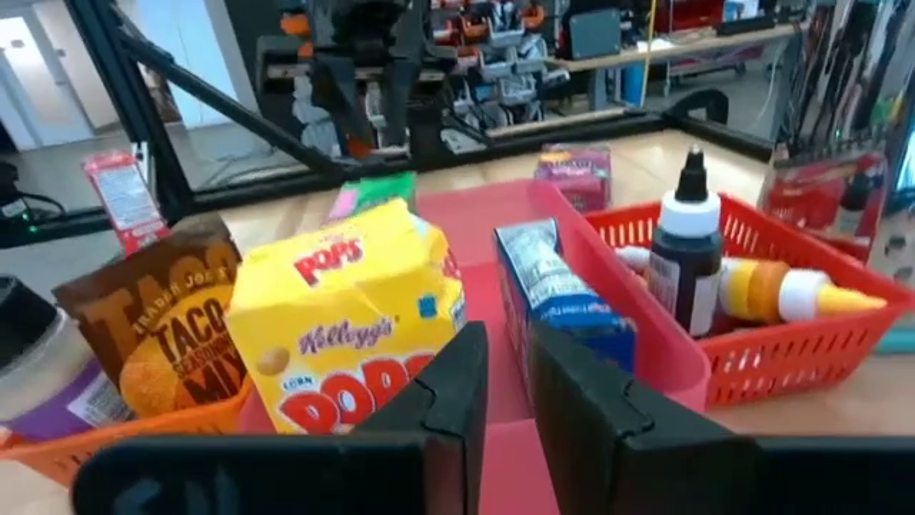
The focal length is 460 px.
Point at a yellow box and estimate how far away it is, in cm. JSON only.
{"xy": [345, 315], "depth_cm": 13.7}
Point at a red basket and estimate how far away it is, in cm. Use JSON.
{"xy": [777, 359], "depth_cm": 21.4}
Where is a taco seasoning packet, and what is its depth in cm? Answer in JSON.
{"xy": [147, 305], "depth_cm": 18.8}
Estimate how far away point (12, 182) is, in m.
0.63
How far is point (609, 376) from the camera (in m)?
0.07
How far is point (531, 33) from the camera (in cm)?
199.3
